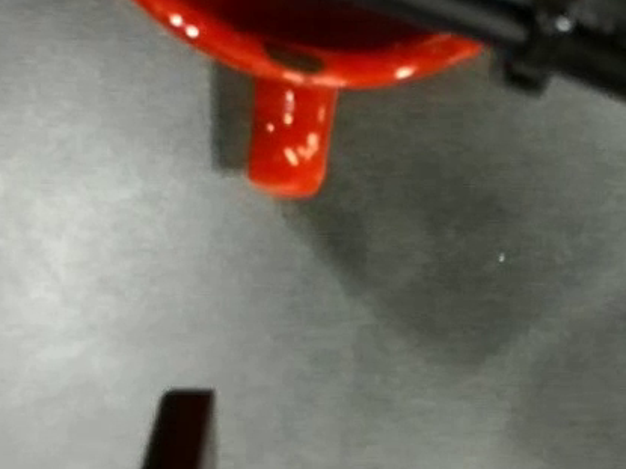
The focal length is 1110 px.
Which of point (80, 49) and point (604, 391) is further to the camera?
point (604, 391)

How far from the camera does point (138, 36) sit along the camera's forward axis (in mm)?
254

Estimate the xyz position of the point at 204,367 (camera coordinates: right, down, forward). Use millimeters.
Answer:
(-27, 33, 271)

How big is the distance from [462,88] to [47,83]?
0.095 meters

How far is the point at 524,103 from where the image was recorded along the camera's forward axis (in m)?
0.260

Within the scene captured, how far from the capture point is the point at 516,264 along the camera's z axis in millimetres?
269

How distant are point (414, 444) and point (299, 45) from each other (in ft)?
0.437

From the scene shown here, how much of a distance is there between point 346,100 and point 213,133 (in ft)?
0.104

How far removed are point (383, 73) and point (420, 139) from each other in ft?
0.279

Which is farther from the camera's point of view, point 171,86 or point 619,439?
point 619,439

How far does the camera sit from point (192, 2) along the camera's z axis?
17.6cm

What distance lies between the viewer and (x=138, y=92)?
0.257m

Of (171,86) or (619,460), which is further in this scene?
(619,460)

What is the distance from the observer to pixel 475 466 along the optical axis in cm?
28.0

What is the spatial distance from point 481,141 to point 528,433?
2.99 inches

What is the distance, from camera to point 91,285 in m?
0.266

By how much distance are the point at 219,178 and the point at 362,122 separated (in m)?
0.036

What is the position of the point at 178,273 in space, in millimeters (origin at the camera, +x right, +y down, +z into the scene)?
(-32, 10, 266)

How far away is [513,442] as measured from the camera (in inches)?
10.98

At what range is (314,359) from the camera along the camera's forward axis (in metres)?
0.272

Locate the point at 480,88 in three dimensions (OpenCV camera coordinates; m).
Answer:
(0.039, -0.034, 0.259)
